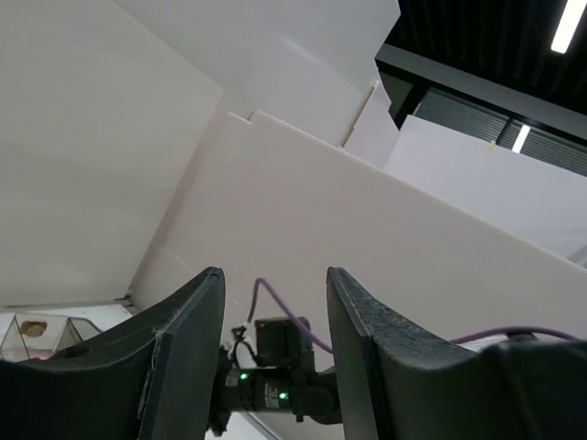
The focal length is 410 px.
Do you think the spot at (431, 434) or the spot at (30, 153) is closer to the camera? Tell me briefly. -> Looks like the spot at (431, 434).
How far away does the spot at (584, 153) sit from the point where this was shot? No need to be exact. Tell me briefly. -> Close to 330 centimeters.
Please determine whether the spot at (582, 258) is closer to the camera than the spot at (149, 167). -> no
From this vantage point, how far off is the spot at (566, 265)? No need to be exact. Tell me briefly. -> Roughly 67 centimeters from the viewpoint.
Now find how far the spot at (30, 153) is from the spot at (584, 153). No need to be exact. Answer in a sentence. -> I get 386 centimeters.
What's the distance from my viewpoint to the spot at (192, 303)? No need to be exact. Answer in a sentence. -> The depth is 10 centimeters.
